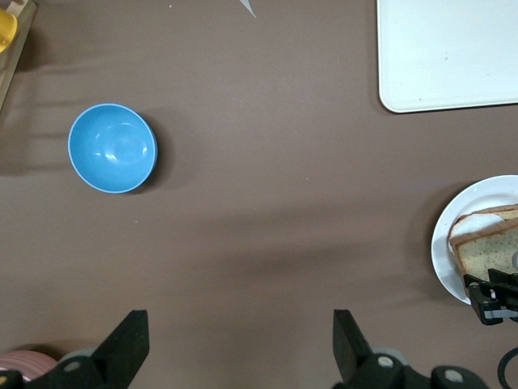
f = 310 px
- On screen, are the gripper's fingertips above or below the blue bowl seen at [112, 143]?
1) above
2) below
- 2)
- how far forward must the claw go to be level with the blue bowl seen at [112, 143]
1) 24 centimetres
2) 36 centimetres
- 2)
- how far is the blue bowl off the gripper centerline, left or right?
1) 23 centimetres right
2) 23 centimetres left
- 2)
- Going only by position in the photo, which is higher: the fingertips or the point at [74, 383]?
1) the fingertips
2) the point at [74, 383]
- 1)
